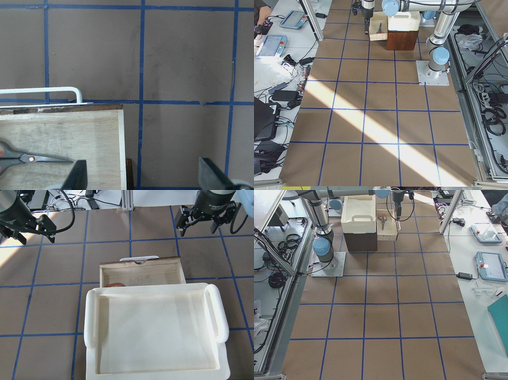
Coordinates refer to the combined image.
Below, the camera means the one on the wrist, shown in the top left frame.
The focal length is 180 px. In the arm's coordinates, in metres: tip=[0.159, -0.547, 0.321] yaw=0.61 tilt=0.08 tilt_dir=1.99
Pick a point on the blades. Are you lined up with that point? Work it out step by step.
Blades: pixel (39, 159)
Where the gripper would land: (132, 114)
Gap right in the picture: about -0.185 m
Gap up in the picture: about -0.069 m
Picture right, in the arm's axes = (cos(yaw), sin(yaw)) = (cos(0.61), sin(0.61)) = (0.820, 0.573)
Picture up, in the arm's axes = (-sin(yaw), cos(yaw)) = (-0.573, 0.820)
Move = gap right * picture right + gap up * picture up = -0.185 * (0.820, 0.573) + (-0.069) * (-0.573, 0.820) = (-0.112, -0.163) m
New position = tip + move = (0.159, -0.547) + (-0.112, -0.163) = (0.047, -0.710) m
Length of the move = sqrt((-0.112)^2 + (-0.163)^2) = 0.198 m
Lined up (within 0.02 m)? 0.198 >= 0.02, so no
